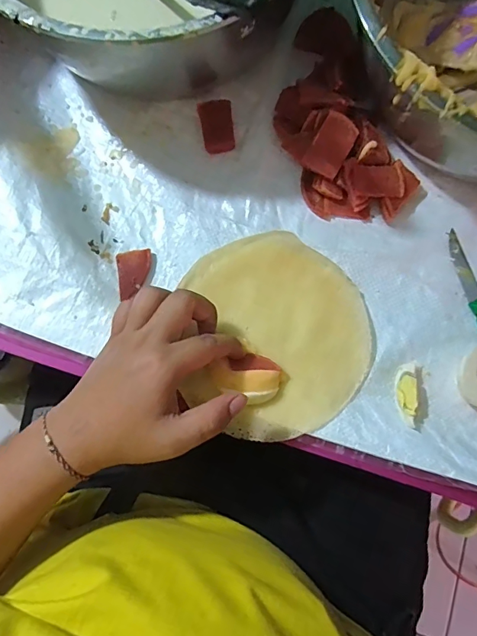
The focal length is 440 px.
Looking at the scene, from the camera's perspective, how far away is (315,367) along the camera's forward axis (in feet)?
1.225

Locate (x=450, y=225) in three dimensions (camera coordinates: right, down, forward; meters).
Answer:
(0.187, -0.082, 0.389)

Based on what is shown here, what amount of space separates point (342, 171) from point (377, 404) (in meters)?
0.200

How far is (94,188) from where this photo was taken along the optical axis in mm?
401

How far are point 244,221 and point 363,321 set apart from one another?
13.6cm

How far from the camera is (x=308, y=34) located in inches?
16.05

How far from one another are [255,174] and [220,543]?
0.307 m

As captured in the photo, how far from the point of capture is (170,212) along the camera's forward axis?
1.297 ft

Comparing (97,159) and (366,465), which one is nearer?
(366,465)

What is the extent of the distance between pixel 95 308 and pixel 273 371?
161mm

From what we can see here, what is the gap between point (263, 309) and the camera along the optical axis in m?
0.382

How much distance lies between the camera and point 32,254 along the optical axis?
378 mm

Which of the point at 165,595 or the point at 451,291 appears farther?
the point at 451,291

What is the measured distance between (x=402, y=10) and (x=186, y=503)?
1.669ft

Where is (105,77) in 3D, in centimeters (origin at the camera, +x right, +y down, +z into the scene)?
(-11.8, -21.3, 39.1)

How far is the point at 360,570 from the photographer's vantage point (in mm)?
380

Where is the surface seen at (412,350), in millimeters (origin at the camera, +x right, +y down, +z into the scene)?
(149, 28, 376)

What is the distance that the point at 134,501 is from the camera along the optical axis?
1.299 ft

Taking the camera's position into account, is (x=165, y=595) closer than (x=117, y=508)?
Yes

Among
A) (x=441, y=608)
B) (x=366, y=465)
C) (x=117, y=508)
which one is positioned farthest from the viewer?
(x=441, y=608)

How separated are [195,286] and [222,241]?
47mm

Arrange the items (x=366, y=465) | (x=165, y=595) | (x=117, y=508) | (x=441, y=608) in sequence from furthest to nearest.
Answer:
(x=441, y=608) → (x=117, y=508) → (x=366, y=465) → (x=165, y=595)

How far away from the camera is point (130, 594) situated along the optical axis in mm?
266
